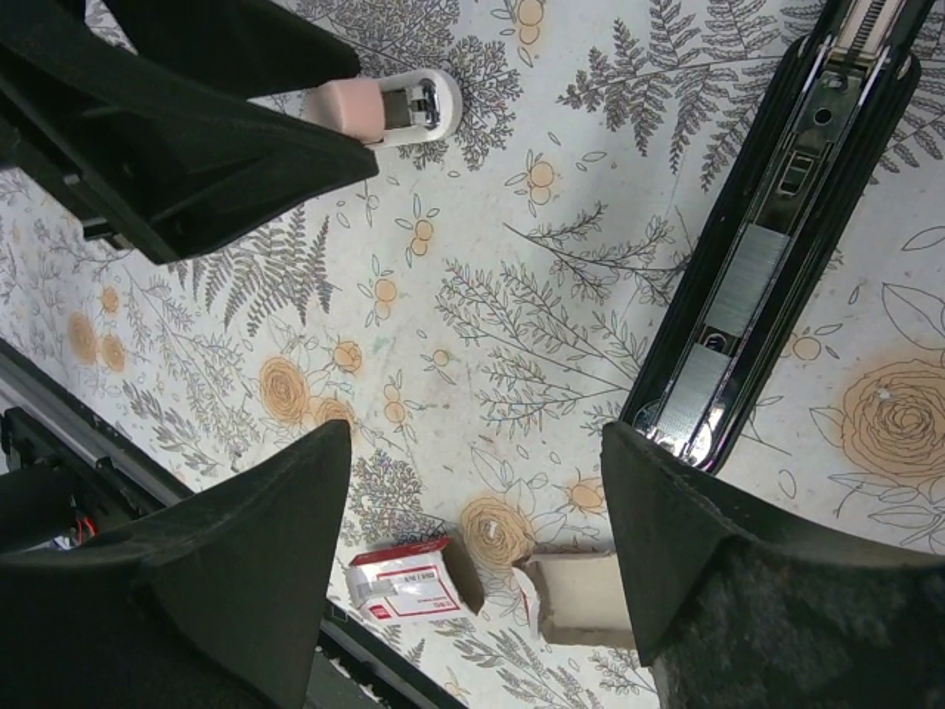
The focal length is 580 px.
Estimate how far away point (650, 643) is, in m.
0.107
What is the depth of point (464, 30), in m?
0.232
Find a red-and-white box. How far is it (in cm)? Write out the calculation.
Position in the image: (415, 582)
Opposite edges: (406, 545), (420, 620)
Apparent span = sqrt((420 - 406)**2 + (620 - 545)**2) = 76 px
Physical span ~ 4.0 cm
Depth = focal length * physical span / apparent span = 580 * 4.0 / 76 = 30.5 cm
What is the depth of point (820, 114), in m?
0.154
